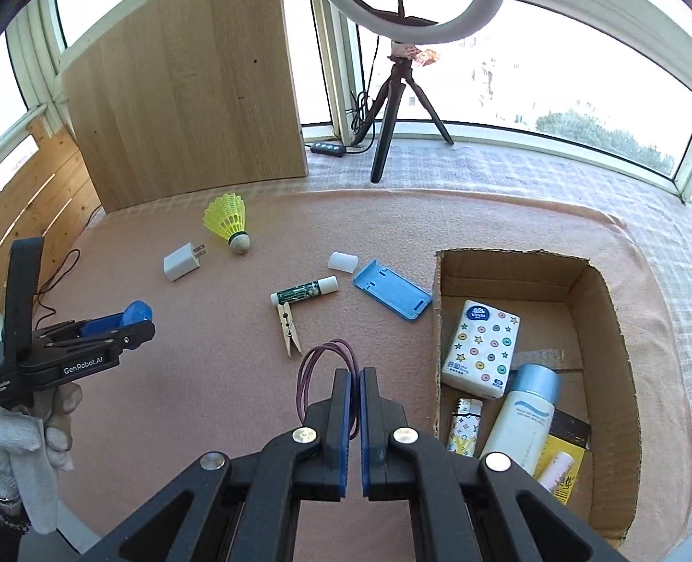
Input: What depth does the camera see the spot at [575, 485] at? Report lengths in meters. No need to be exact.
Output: Around 0.15 m.
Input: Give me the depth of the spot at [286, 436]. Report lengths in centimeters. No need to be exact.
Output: Around 7 cm.
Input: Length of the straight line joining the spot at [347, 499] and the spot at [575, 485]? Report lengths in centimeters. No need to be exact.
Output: Around 20 cm.
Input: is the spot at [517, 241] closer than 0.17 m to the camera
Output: No.
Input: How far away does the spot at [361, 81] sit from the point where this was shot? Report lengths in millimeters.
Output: Around 426 mm.
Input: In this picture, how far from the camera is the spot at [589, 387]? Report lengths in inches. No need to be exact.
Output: Around 8 in.
